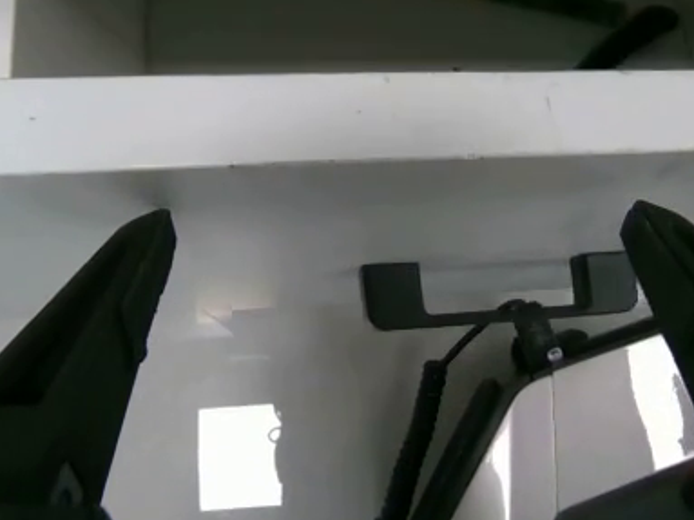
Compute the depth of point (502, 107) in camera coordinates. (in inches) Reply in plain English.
From the lens, point (502, 107) is about 4.6 inches away.

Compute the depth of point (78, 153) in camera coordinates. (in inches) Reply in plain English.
From the lens, point (78, 153) is about 4.2 inches away.

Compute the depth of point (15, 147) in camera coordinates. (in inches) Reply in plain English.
From the lens, point (15, 147) is about 4.2 inches away.

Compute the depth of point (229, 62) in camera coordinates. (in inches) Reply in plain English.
From the lens, point (229, 62) is about 10.5 inches away.

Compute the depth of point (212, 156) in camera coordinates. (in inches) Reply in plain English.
From the lens, point (212, 156) is about 4.3 inches away.

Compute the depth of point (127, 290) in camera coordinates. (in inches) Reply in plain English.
From the lens, point (127, 290) is about 4.1 inches away.

